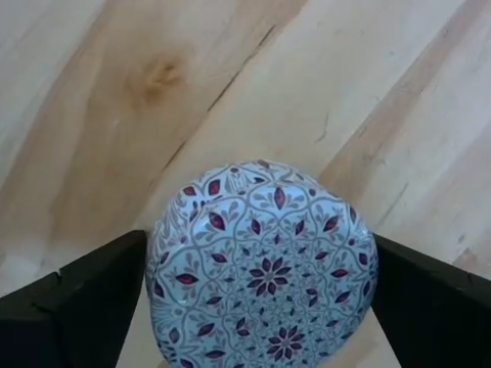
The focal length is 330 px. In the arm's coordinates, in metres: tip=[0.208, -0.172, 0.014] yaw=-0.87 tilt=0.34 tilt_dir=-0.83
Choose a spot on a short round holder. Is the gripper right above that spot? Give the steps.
Short round holder: pixel (265, 267)
Where the gripper would land: (252, 244)
Error right in the image ≈ -0.008 m, ignoring height (the point only appears right of the landing spot because of the viewpoint)
Error up in the image ≈ 0.009 m, ignoring height (the point only appears below the landing spot because of the viewpoint)
Image right, in the arm's axes = (cos(yaw), sin(yaw)) = (cos(-0.87), sin(-0.87)) = (0.645, -0.764)
Image up, in the arm's axes = (-sin(yaw), cos(yaw)) = (0.764, 0.645)
Move = error right × image right + error up × image up = -0.008 × (0.645, -0.764) + 0.009 × (0.764, 0.645) = (0.002, 0.012) m
Target = tip + move = (0.208, -0.172) + (0.002, 0.012) = (0.210, -0.160) m
Length of the move = √(0.002² + 0.012²) = 0.012 m
Lined up (within 0.02 m)? 0.012 < 0.02, so yes
